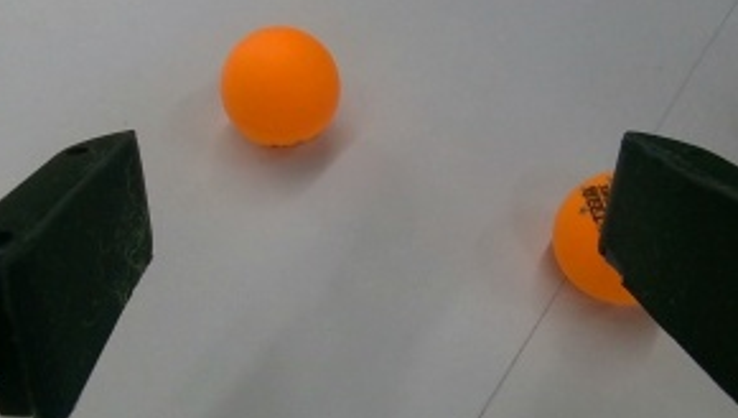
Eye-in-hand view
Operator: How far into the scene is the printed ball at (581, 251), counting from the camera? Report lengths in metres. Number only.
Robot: 0.160
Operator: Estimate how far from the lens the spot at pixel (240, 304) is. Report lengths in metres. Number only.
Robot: 0.163
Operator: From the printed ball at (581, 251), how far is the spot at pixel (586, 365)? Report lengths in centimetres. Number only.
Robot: 3.6
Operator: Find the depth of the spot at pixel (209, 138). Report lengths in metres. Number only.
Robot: 0.194
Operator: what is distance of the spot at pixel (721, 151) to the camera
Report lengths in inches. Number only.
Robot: 8.9
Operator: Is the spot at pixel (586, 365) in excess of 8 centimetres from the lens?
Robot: Yes
